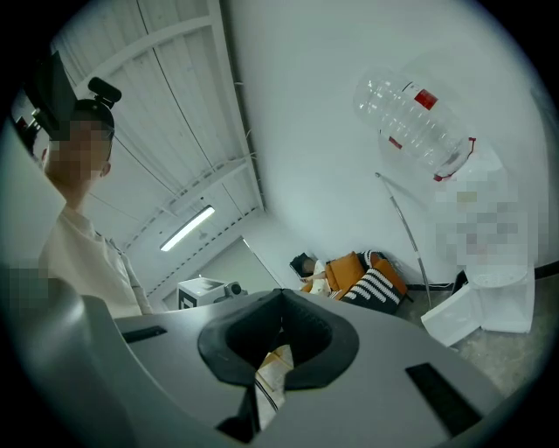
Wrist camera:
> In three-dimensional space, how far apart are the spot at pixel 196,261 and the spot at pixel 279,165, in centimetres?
About 351.6 cm.
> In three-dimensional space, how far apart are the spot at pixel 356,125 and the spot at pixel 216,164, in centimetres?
About 199.7 cm.
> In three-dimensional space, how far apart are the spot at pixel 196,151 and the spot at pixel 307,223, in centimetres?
About 197.3 cm.
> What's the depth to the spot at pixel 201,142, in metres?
About 1.427 m.
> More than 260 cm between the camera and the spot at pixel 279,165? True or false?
False.
